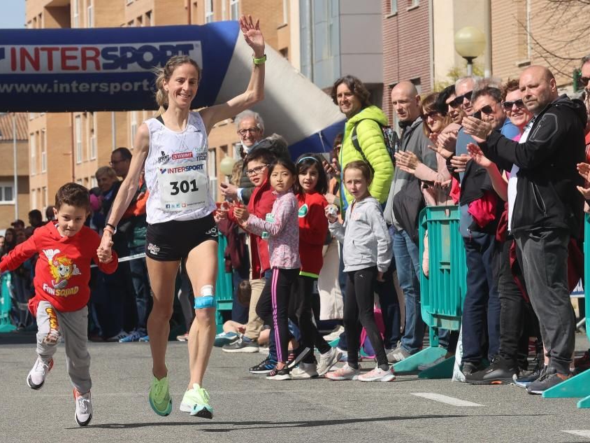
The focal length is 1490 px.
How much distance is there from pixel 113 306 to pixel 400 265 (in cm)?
602

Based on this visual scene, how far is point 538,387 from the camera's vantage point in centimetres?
971

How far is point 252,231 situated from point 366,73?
105 ft

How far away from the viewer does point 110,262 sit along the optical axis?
8.80m

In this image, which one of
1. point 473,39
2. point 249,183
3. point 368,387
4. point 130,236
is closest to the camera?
point 368,387

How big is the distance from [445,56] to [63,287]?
28975mm

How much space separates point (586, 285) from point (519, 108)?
133 cm

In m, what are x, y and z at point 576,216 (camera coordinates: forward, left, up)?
(9.74, -1.84, 0.03)

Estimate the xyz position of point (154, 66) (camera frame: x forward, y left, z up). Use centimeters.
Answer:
(1795, 170, 187)

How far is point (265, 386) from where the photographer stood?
36.1ft

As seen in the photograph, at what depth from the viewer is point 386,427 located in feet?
26.8

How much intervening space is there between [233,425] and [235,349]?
6.32m

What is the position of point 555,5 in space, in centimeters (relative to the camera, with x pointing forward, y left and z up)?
(2744, -479, 397)

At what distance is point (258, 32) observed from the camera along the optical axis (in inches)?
358

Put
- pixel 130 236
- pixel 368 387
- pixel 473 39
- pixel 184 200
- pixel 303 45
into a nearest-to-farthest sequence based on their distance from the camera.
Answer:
pixel 184 200, pixel 368 387, pixel 130 236, pixel 473 39, pixel 303 45

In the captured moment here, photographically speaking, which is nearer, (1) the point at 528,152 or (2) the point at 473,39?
(1) the point at 528,152

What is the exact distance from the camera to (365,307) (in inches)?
451

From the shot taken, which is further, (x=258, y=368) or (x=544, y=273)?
(x=258, y=368)

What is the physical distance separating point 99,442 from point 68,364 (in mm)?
1138

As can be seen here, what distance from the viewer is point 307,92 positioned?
60.5 feet

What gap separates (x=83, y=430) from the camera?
8.41 m

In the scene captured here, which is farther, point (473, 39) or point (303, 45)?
point (303, 45)

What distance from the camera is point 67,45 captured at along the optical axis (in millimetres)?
17992
